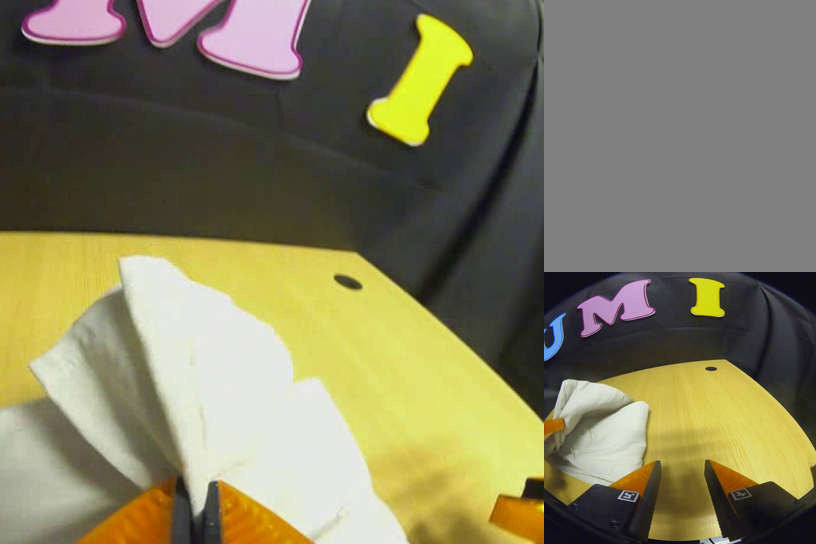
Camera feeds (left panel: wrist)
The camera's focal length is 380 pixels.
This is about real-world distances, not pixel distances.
What's the spatial distance between point [152, 434] and point [98, 539]? Around 5.7 cm.
Is the separation between point [152, 434] and the camera under 5.6 cm? True or false? False.
Point [222, 515] or point [162, 389], farther from camera? Point [162, 389] is farther.
If I'm looking through this camera, how far away is point [264, 35]? Approximately 39.8 cm.
